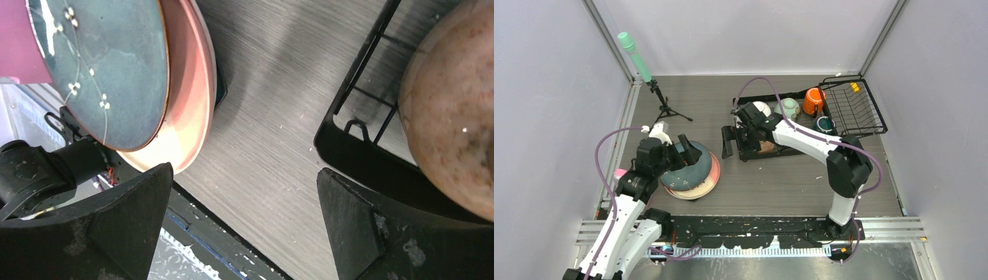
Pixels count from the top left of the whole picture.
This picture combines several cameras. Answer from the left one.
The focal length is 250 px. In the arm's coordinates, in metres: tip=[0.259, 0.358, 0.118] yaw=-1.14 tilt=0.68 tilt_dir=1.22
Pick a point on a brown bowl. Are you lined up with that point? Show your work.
Brown bowl: pixel (454, 116)
Going straight down, the gripper lands at: (299, 120)
Error right in the picture ≈ 0.093 m
Error up in the picture ≈ 0.043 m
Picture right, in the arm's axes = (cos(yaw), sin(yaw)) = (cos(-1.14), sin(-1.14)) = (0.418, -0.909)
Picture up, in the arm's axes = (-sin(yaw), cos(yaw)) = (0.909, 0.418)
Move = error right × picture right + error up × picture up = 0.093 × (0.418, -0.909) + 0.043 × (0.909, 0.418) = (0.078, -0.067) m
Goal = tip + move = (0.259, 0.358) + (0.078, -0.067) = (0.337, 0.291) m
Length of the move = √(0.078² + (-0.067)²) = 0.103 m
Lined up (within 0.02 m)? 0.103 ≥ 0.02, so no
